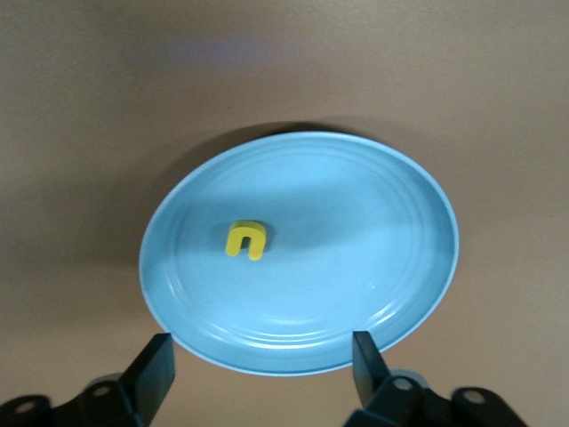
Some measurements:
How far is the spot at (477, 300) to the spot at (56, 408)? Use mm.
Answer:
285 millimeters
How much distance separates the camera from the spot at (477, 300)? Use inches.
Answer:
10.9 inches
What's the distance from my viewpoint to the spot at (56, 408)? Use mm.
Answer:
106 millimeters
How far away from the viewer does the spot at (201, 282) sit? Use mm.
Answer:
234 millimeters
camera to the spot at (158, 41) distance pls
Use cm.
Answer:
15.9 centimeters
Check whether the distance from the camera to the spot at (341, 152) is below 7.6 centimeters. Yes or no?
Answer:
no
